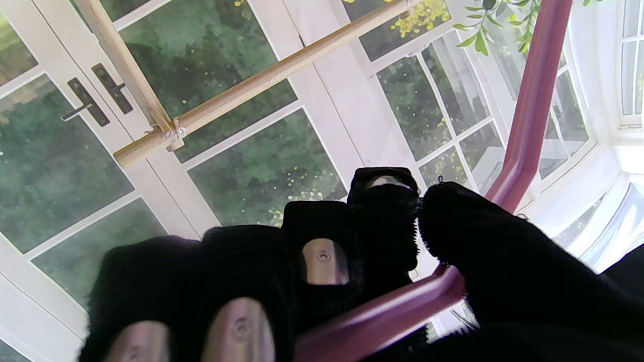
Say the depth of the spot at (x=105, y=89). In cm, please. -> 42.3 cm
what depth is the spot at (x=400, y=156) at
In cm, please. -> 55.1 cm
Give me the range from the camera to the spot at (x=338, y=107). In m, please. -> 0.507 m
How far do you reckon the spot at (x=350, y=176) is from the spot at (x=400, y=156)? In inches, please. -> 4.1 in
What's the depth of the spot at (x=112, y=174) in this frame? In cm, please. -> 45.3 cm
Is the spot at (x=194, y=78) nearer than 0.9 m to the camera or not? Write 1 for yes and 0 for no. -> 1
